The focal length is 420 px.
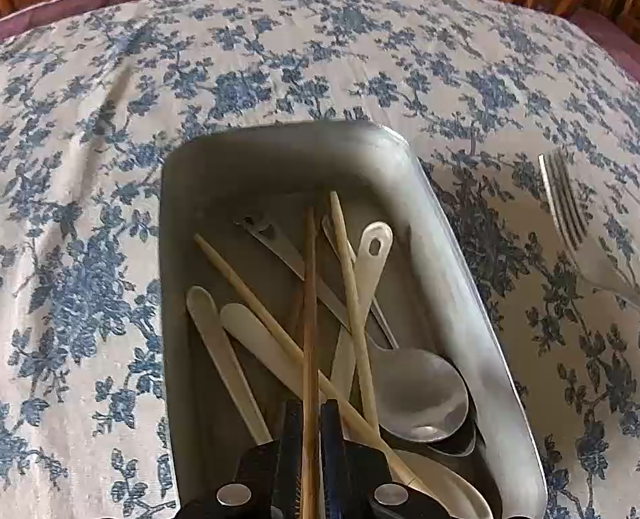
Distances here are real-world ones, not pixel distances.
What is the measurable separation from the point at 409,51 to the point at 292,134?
24.4 cm

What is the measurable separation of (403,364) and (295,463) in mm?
107

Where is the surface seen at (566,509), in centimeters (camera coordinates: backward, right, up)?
(-15.5, 12.5, -12.0)

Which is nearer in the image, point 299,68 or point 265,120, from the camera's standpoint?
point 265,120

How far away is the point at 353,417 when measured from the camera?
0.160 m

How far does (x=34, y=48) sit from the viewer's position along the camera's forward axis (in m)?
0.378

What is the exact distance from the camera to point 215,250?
0.718ft

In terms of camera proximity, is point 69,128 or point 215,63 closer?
point 69,128

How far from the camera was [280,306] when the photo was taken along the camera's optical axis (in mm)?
205

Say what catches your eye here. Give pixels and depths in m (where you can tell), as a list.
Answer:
- fork (573,212): 0.143 m
- brown wooden chopstick (309,363)
- metal spoon (421,396): 0.169 m
- metal tray (476,308): 0.155 m

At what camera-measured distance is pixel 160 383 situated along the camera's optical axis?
17.9 cm

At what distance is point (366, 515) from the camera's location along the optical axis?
0.073 metres

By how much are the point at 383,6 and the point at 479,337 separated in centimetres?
45.3

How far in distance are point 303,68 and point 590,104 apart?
0.317 m

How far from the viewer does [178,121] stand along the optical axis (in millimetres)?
287

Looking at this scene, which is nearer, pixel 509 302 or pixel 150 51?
pixel 509 302

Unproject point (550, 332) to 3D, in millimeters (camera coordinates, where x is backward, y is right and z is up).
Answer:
(-211, 131, -38)

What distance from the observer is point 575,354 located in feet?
0.672
